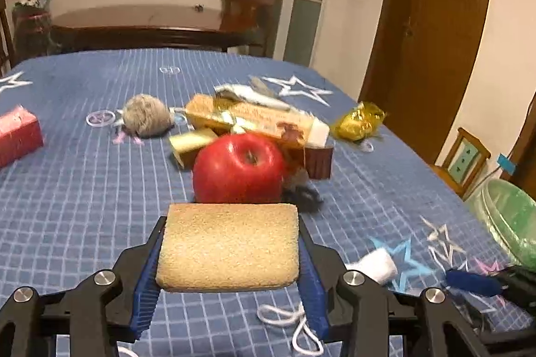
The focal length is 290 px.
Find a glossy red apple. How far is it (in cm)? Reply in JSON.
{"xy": [238, 170], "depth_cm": 21.5}
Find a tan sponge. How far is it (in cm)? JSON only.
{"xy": [228, 247], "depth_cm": 9.8}
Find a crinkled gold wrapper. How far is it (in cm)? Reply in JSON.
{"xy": [355, 122], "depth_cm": 38.7}
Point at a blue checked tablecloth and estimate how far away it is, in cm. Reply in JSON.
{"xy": [68, 205], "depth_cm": 22.2}
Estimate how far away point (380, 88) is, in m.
1.962
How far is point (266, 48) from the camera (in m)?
2.355
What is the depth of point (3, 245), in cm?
16.8
